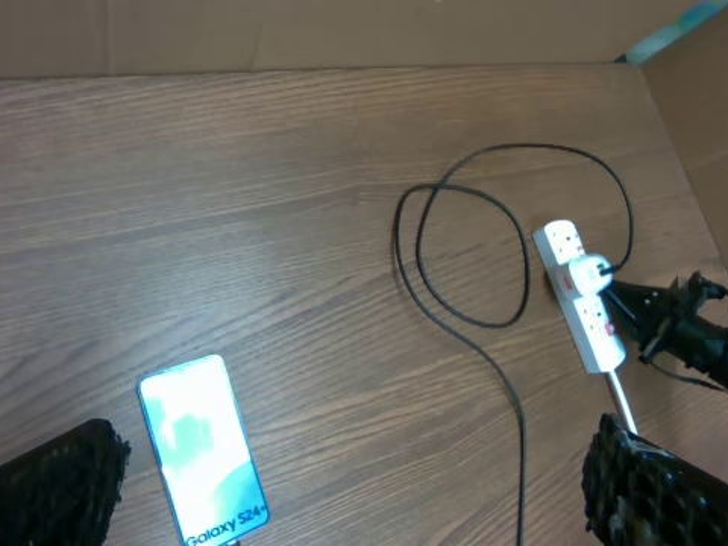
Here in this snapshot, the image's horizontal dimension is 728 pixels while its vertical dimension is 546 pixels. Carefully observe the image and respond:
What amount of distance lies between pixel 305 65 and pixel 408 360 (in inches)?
14.55

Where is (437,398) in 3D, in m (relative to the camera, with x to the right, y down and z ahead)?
(0.083, 0.142, 0.558)

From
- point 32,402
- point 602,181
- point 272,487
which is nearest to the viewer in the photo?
point 32,402

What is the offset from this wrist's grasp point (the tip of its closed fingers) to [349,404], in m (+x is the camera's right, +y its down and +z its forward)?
(-0.014, 0.102, 0.417)

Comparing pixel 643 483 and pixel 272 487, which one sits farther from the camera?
pixel 272 487

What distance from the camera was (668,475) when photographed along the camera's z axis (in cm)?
7.5

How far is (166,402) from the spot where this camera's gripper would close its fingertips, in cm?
38.8

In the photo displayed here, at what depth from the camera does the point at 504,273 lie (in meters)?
0.647

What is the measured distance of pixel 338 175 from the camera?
22.78 inches

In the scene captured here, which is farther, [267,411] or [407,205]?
[407,205]

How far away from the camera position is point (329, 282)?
0.538 metres

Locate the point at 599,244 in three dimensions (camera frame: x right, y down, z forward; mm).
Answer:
(356, -42, 742)

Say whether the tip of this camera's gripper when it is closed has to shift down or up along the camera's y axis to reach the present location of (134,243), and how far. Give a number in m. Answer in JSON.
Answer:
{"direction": "up", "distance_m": 0.062}

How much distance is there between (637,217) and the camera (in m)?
0.800

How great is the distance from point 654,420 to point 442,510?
375mm

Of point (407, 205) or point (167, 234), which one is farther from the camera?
point (407, 205)

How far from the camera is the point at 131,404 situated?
0.427 meters

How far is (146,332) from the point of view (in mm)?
447

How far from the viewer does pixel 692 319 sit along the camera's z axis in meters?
0.588

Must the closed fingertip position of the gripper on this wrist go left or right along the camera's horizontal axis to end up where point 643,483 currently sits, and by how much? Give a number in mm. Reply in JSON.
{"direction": "right", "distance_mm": 48}

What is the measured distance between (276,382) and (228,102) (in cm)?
30.9

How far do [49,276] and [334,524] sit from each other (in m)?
0.348

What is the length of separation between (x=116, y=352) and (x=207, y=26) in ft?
1.057

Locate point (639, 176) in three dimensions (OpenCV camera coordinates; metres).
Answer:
(0.465, -0.163, 0.830)

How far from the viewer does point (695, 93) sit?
847 millimetres

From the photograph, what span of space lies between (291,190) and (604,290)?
0.431m

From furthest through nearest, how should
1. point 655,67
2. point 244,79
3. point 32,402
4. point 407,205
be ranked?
point 655,67 → point 407,205 → point 244,79 → point 32,402
